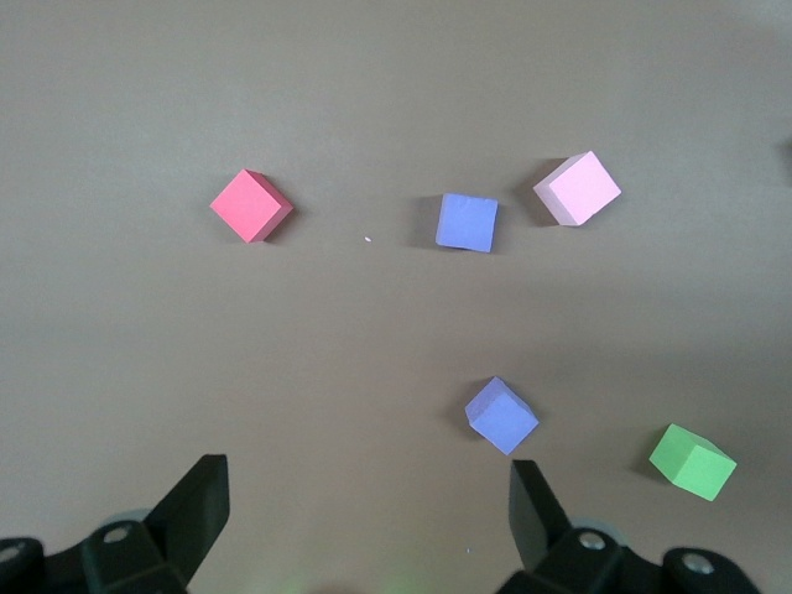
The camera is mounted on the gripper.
**Locate the green block with one point.**
(692,463)

**depth from camera for the red block at (251,207)**
around 54.7 centimeters

